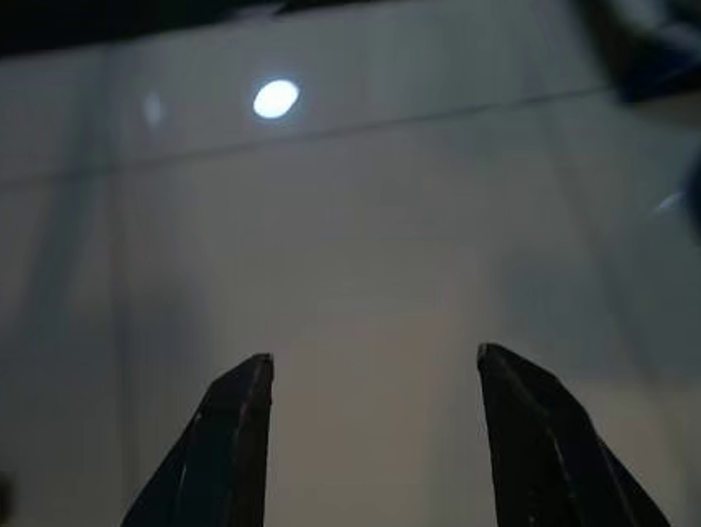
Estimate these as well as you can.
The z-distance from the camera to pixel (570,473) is 0.077 m.
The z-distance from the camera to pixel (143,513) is 0.073 m.
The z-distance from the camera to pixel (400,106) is 0.906 m.
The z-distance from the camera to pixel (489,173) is 0.863 m.
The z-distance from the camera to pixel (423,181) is 0.856 m.
